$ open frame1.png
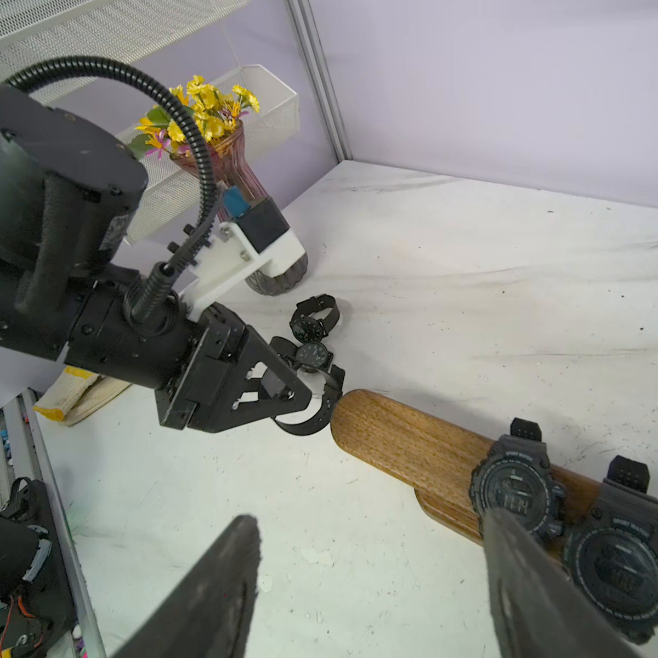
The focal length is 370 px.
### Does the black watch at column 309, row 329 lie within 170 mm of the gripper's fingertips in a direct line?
no

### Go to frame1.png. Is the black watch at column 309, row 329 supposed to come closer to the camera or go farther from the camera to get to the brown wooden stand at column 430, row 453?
closer

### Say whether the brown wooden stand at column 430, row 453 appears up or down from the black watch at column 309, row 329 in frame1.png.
down

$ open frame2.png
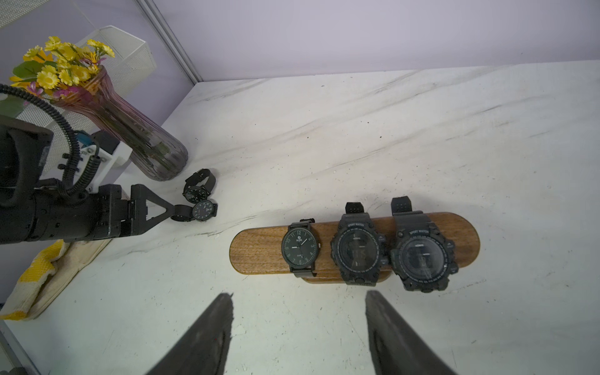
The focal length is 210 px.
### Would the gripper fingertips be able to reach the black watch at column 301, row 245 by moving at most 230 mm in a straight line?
yes

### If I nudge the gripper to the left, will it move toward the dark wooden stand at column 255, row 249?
yes

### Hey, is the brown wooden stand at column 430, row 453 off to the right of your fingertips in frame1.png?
yes

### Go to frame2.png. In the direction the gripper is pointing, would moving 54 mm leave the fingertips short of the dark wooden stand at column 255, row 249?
yes

